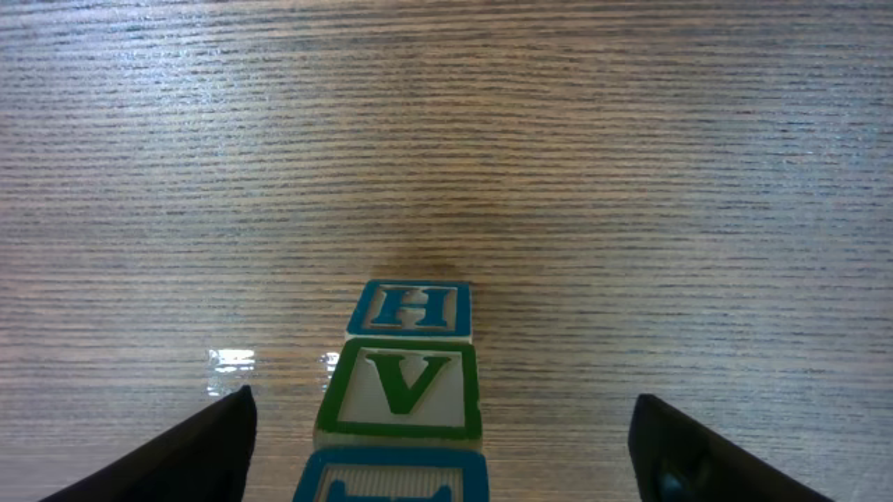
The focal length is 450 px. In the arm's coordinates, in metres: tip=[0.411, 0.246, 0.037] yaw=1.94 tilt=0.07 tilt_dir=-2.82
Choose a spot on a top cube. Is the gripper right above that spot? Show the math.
Top cube: at (408, 308)
Where the gripper would land: (442, 313)
Offset right in the image ≈ -0.009 m
Offset up in the image ≈ 0.013 m
Image right, in the arm's axes = (cos(yaw), sin(yaw)) = (cos(1.94), sin(1.94)) = (-0.361, 0.933)
Image up, in the arm's axes = (-sin(yaw), cos(yaw)) = (-0.933, -0.361)
Move = offset right × image right + offset up × image up = -0.009 × (-0.361, 0.933) + 0.013 × (-0.933, -0.361) = (-0.009, -0.013) m
Target = tip + move = (0.411, 0.246) + (-0.009, -0.013) = (0.402, 0.233) m
Distance to move = √((-0.009)² + (-0.013)²) = 0.016 m
Lined up (within 0.02 m)? 0.016 < 0.02, so yes
